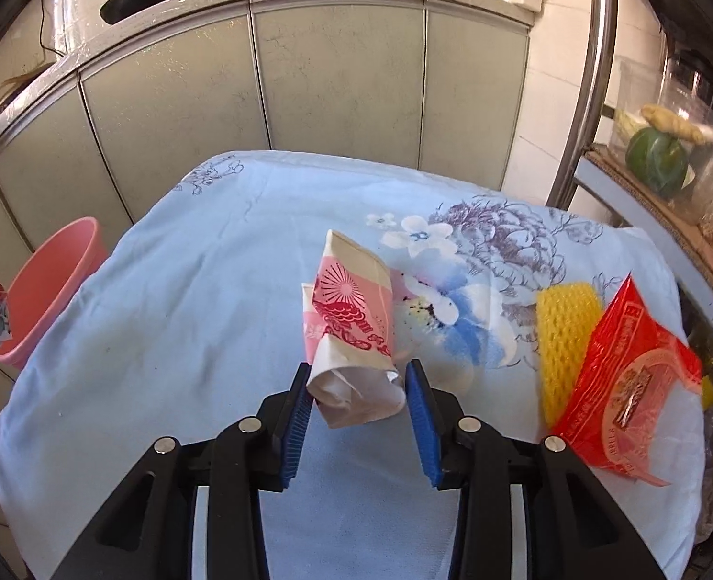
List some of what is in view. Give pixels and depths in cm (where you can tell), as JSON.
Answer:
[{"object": "red plastic snack bag", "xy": [626, 385]}, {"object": "yellow foam net sleeve", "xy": [562, 332]}, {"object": "folded pink-and-white paper bag", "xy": [353, 323], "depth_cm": 12.3}]

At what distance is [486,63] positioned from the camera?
0.582m

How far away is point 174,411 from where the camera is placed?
0.126 meters

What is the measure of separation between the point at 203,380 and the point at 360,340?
0.092 m

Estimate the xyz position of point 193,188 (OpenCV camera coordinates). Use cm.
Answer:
(-16.4, -10.1, 25.0)

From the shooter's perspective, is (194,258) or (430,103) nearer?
(194,258)

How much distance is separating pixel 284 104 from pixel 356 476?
0.674 metres

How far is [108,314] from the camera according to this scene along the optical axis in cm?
16.7

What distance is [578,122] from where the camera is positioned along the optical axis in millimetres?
268

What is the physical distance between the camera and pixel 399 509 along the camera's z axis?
0.099 m

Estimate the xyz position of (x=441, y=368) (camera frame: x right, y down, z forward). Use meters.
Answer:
(0.043, 0.040, 0.143)

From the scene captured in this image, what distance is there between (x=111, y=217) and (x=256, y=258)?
2.191ft

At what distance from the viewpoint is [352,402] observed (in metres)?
0.112

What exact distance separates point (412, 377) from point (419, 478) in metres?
0.049

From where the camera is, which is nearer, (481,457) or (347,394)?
(481,457)

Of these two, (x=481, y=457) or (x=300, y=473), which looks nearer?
(x=481, y=457)

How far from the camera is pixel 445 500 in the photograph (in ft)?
0.327

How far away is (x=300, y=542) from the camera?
88 mm
